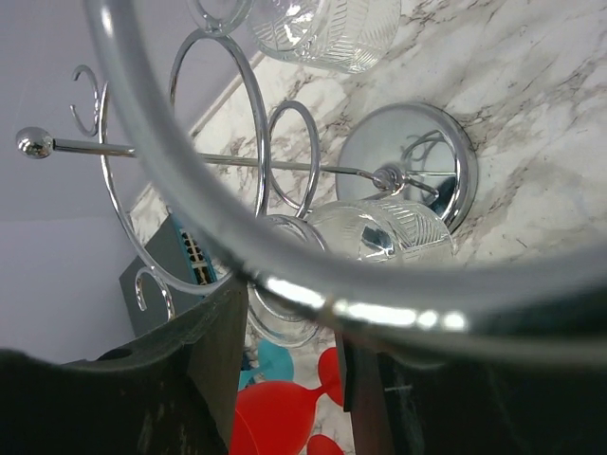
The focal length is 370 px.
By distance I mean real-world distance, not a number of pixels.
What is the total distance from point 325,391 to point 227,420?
0.374m

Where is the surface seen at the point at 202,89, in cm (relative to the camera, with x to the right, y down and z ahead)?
(-15.5, -21.0, 55.2)

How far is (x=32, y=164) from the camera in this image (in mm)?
585

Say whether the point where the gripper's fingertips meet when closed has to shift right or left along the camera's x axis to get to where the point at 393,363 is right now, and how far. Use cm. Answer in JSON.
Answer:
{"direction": "right", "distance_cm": 1.9}

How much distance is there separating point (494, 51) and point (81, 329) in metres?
0.820

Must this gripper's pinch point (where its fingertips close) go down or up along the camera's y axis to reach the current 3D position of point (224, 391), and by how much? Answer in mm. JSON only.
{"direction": "down", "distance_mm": 26}

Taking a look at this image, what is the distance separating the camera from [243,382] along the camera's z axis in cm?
56.4

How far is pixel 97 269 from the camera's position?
31.45 inches

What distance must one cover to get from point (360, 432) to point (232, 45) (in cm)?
16.6

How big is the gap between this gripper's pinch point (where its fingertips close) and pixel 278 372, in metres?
0.423

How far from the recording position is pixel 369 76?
0.391 meters

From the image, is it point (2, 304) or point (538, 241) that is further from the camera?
point (2, 304)

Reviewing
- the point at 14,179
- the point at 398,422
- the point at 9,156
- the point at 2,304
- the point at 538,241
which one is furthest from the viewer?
the point at 2,304

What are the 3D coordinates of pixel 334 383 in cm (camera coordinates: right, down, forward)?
(3.4, 18.9, 45.6)

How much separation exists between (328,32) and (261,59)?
1.109ft

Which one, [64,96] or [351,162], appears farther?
[64,96]

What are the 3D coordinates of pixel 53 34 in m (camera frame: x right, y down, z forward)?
(-0.268, -0.207, 0.389)

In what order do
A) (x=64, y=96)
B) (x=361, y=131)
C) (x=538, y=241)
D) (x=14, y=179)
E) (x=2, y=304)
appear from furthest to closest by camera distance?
(x=2, y=304), (x=14, y=179), (x=64, y=96), (x=361, y=131), (x=538, y=241)

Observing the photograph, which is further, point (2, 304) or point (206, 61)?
point (2, 304)

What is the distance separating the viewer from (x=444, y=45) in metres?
0.336

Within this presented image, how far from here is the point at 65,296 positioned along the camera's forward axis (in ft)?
2.429

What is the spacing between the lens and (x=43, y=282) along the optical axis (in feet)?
2.378

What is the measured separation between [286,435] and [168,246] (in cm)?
40.1

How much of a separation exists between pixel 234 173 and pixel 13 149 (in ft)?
1.061

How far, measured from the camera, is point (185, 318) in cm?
9.6

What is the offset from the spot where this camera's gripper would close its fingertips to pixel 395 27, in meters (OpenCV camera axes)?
(0.061, -0.147, 0.082)

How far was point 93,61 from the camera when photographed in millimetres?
439
